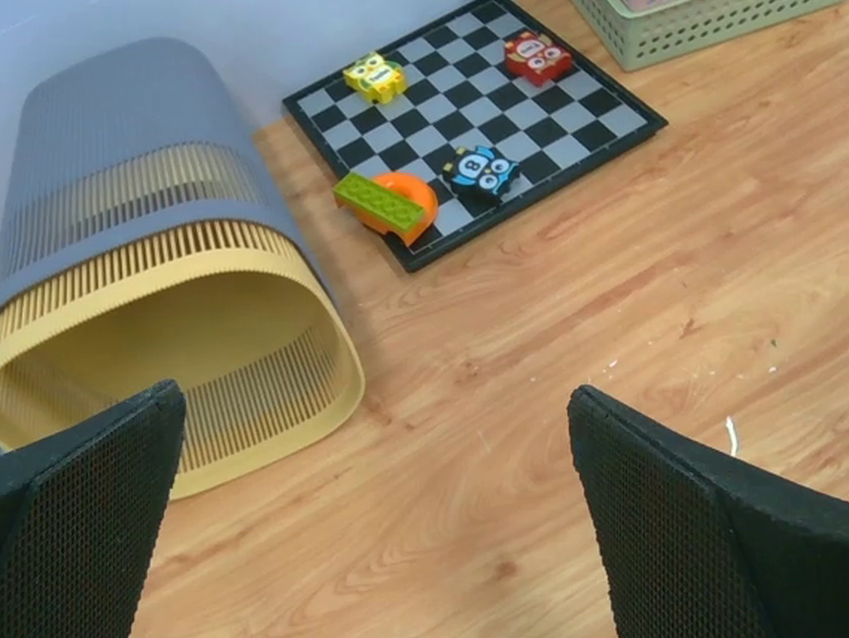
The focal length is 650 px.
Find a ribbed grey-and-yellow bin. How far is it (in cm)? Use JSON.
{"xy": [90, 315], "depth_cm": 37.8}
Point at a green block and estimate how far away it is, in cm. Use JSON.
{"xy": [358, 191], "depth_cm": 64.9}
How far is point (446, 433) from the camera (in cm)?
55.7
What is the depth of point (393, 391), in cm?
58.7
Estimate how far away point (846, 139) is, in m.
0.630
